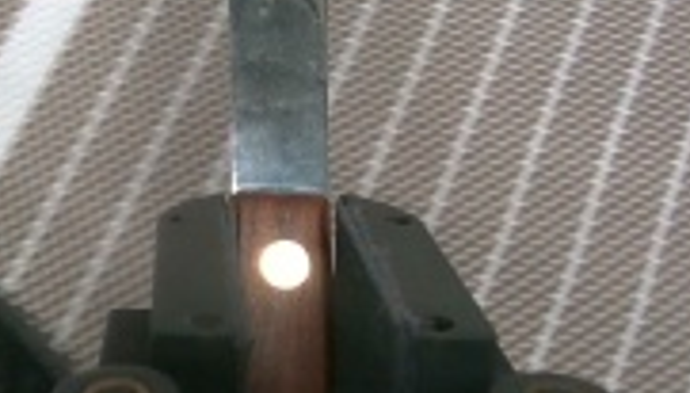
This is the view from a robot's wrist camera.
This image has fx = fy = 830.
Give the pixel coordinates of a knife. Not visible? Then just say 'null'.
[280, 62]

